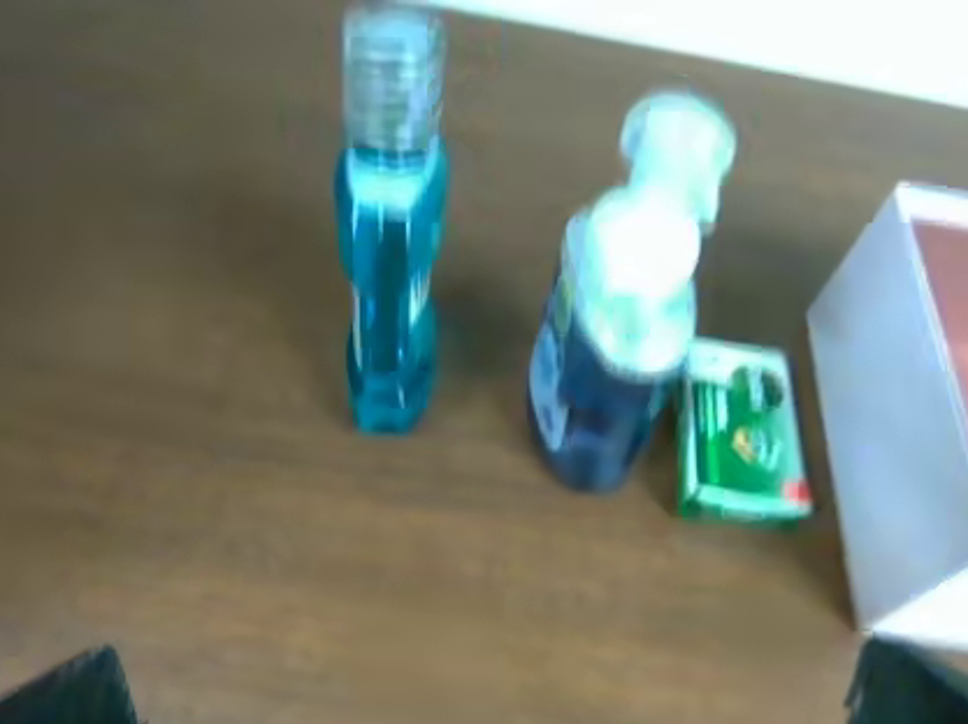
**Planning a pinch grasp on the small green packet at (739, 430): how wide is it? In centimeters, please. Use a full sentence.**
The small green packet at (739, 430) is roughly 5.6 cm across.

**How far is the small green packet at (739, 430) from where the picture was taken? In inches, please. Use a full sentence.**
The small green packet at (739, 430) sits 13.5 in from the camera.

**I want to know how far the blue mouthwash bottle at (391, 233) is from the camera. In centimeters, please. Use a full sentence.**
The distance from the camera to the blue mouthwash bottle at (391, 233) is 25.4 cm.

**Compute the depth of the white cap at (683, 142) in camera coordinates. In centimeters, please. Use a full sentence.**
From the viewpoint of this photo, the white cap at (683, 142) is 24.5 cm away.

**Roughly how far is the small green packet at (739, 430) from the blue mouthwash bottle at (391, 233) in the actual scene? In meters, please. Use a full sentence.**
The small green packet at (739, 430) and the blue mouthwash bottle at (391, 233) sit about 0.183 m from each other.

